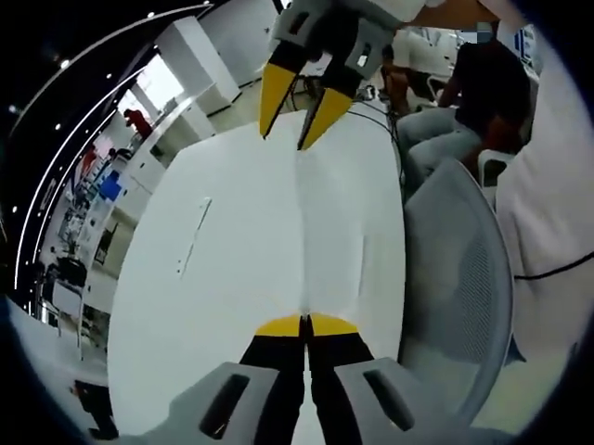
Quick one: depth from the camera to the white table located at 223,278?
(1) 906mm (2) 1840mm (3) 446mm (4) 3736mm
3
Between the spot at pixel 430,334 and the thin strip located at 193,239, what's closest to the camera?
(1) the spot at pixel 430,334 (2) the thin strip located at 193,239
1
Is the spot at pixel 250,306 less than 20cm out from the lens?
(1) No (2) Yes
1
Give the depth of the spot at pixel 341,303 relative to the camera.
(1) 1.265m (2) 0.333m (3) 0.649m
2
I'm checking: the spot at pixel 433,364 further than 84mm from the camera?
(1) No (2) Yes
2
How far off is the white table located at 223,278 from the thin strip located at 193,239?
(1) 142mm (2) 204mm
2
